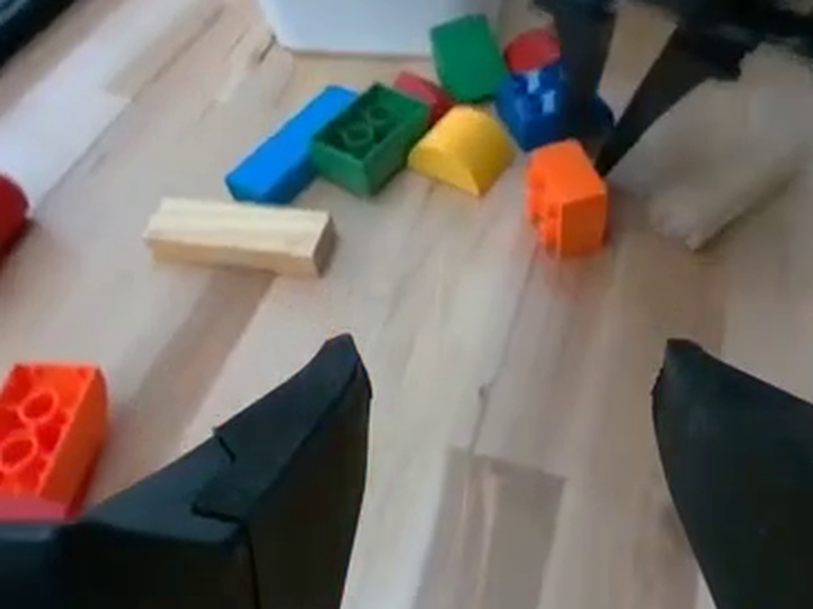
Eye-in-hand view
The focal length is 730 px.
Q1. Gripper pointing at the orange brick at (565,191) with under 3 cm of offset from its axis?
[A] Yes
[B] No
A1. B

Q2. How far do the fingertips need to slide left or right to match up with the blue block at (272,175)?
[A] left by 8.5 cm
[B] right by 8.5 cm
A2. A

Q3. lateral/vertical alignment correction for the small red square plastic block at (27,460)
[A] right by 14.3 cm, down by 8.6 cm
[B] right by 14.3 cm, up by 8.6 cm
[C] left by 14.3 cm, up by 8.6 cm
[D] left by 14.3 cm, down by 8.6 cm
A3. D

Q4. Would the gripper still be short of the blue block at (272,175) after advancing 40 cm in the direction it points?
[A] Yes
[B] No
A4. B

Q5. Looking down the gripper's axis, how far ahead of the tips is the orange brick at (565,191)?
[A] 34.1 cm
[B] 17.2 cm
A5. B

Q6. How much approach distance remains between the fingertips and the small red square plastic block at (27,460)?
[A] 5.3 cm
[B] 9.7 cm
[C] 18.0 cm
A6. B

